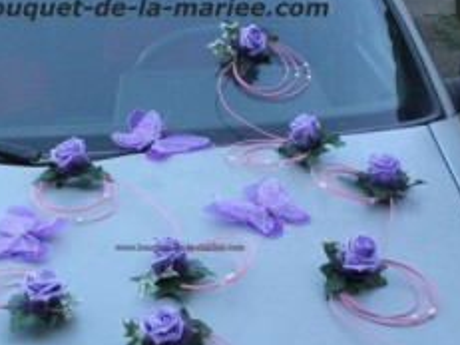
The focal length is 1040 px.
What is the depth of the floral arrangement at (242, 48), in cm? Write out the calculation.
Opposite edges: (220, 28), (272, 63)
Physical size ~ 13.5 cm
Apparent size = sqrt((272 - 220)**2 + (63 - 28)**2) = 63 px
Depth = focal length * physical size / apparent size = 1040 * 13.5 / 63 = 222.9 cm
